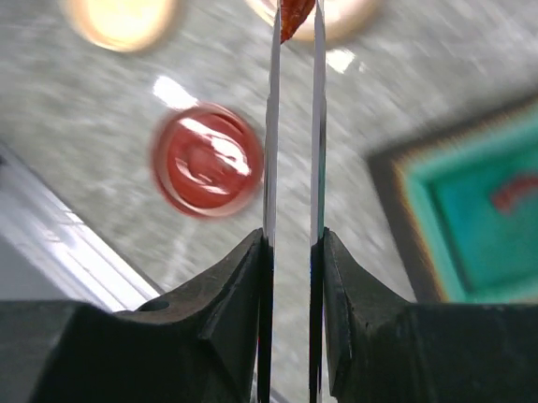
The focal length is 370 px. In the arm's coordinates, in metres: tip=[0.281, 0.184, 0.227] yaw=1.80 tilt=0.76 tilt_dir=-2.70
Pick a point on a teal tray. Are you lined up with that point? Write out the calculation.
Teal tray: pixel (468, 251)
Going straight down, the gripper lands at: (347, 182)
Offset right in the image ≈ 0.113 m
Offset up in the image ≈ -0.060 m
Image right, in the arm's axes = (cos(yaw), sin(yaw)) = (cos(1.80), sin(1.80)) = (-0.227, 0.974)
Image up, in the arm's axes = (-sin(yaw), cos(yaw)) = (-0.974, -0.227)
Move = offset right * image right + offset up * image up = 0.113 * (-0.227, 0.974) + (-0.060) * (-0.974, -0.227) = (0.033, 0.124) m
Target = tip + move = (0.281, 0.184) + (0.033, 0.124) = (0.314, 0.308) m
Distance to move = sqrt(0.033^2 + 0.124^2) = 0.128 m
Lined up (within 0.02 m)? 0.128 >= 0.02, so no
